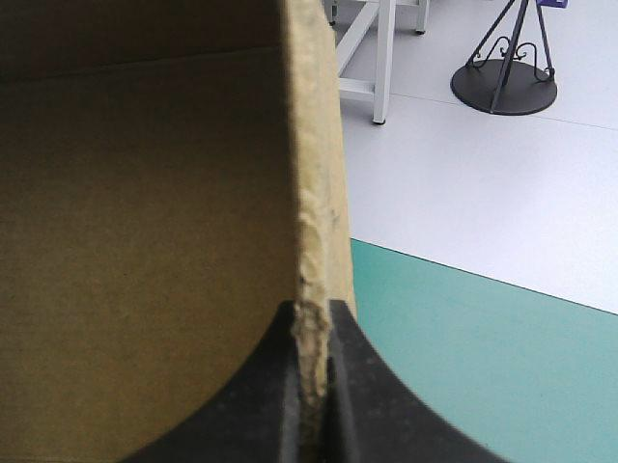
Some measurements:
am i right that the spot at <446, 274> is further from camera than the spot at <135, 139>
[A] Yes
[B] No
A
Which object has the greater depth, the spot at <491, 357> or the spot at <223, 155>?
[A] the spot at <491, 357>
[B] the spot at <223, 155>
A
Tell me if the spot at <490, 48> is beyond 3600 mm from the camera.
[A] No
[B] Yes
A
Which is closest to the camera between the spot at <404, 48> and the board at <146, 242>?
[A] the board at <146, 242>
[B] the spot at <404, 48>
A
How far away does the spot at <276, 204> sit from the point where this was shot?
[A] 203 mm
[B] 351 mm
A
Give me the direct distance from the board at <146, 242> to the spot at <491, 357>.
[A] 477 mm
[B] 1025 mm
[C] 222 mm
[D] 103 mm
A
